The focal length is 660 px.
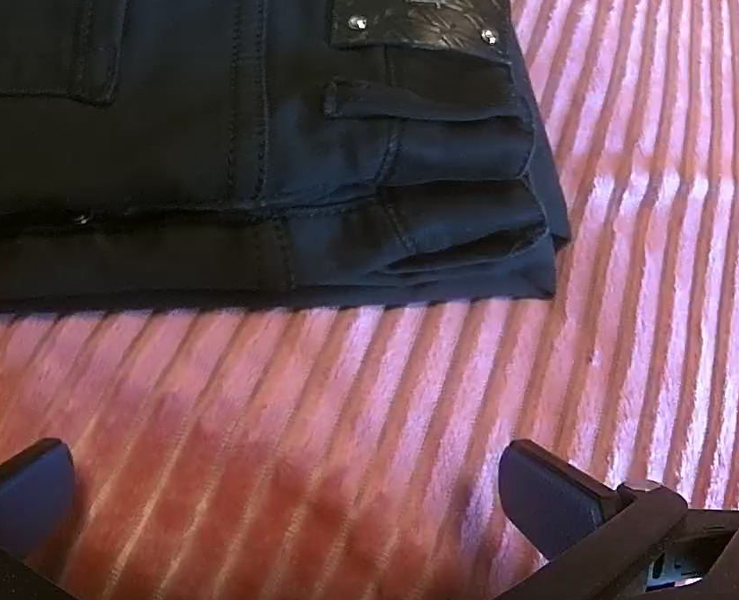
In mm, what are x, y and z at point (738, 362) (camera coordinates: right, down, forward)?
(126, 21, 201)

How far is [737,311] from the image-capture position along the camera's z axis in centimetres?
21.3

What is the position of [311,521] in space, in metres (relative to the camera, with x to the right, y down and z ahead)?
(-0.013, 0.053, 0.154)

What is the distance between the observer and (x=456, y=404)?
0.17 metres

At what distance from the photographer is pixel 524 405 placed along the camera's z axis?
178 mm

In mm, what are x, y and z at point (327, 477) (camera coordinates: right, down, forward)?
(-10, 43, 160)

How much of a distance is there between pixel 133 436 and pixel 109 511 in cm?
2.0

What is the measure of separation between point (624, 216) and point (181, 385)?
0.16 m

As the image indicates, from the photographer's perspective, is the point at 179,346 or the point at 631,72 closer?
the point at 179,346

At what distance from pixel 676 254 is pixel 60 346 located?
20.1 cm

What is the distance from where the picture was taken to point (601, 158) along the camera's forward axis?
9.28 inches

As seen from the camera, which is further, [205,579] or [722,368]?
[722,368]

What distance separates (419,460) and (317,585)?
0.04m

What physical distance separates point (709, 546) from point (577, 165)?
0.17m

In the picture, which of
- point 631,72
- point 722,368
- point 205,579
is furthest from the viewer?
point 631,72

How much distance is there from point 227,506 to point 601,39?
0.25m

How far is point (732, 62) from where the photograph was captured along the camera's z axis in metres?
0.29

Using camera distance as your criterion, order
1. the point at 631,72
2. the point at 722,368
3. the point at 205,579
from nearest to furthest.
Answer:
the point at 205,579 < the point at 722,368 < the point at 631,72

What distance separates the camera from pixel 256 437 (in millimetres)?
162

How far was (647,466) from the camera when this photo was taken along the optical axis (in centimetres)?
17.4

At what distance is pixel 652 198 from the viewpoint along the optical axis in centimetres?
22.9

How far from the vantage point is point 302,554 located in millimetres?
151
